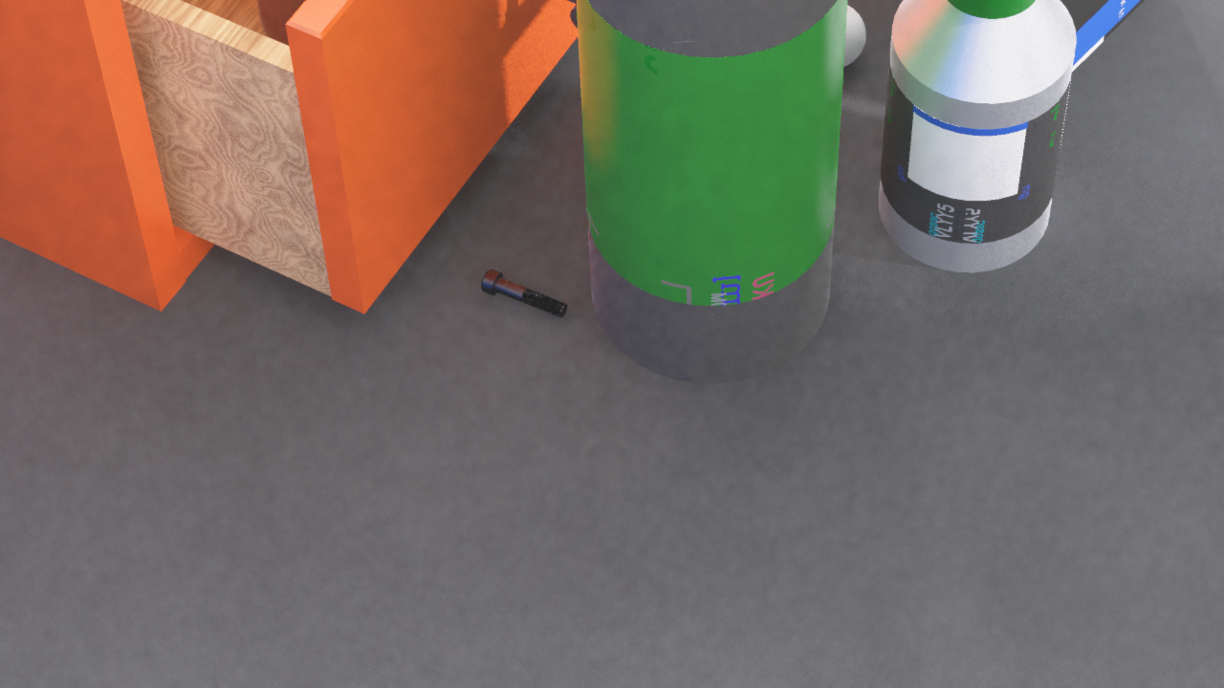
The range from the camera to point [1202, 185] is 0.94 metres.
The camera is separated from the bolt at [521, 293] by 0.91 metres.
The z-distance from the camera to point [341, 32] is 0.80 metres.
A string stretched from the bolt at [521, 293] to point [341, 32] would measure 0.14 metres.
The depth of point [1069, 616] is 0.84 metres.
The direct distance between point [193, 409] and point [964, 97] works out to 0.26 metres.
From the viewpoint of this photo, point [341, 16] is 0.80 metres away.
